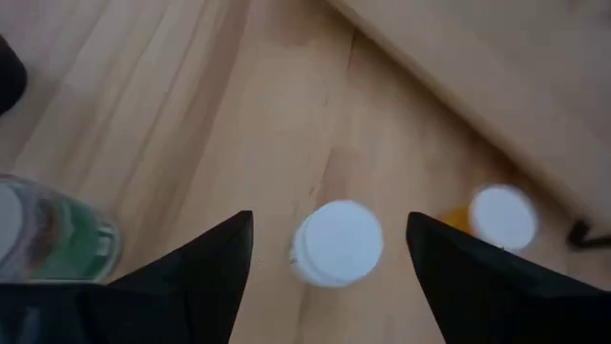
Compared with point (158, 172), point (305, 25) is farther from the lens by 3 in.
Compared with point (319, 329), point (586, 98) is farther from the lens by 2 in.
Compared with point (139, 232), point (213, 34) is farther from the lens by 3 in.
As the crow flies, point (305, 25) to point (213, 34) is 4 in.
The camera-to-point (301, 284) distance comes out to 10 in.
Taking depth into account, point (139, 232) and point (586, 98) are 16 in apart.
